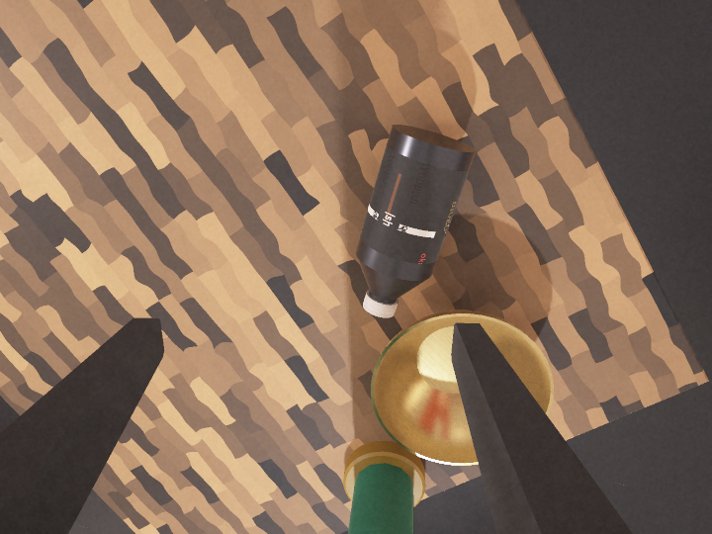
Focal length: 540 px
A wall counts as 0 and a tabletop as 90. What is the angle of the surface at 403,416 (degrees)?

Approx. 33°

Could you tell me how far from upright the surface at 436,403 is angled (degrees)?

Approx. 46°

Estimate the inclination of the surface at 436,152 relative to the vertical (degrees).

Approx. 86°

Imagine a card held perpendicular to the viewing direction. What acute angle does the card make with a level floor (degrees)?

Approx. 23°

